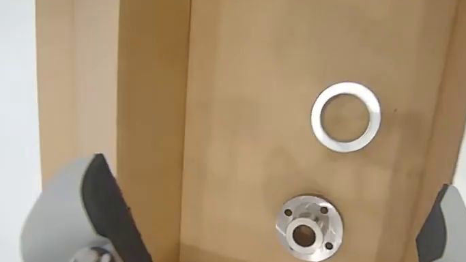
Prompt: Considering the gripper fingers open to 3 cm, is the silver metal flanged bushing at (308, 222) too wide to fit between them?
Response: Yes.

Prompt: Which direction must the silver metal flanged bushing be moved, horizontally, to be centred in the photograph?
Response: left

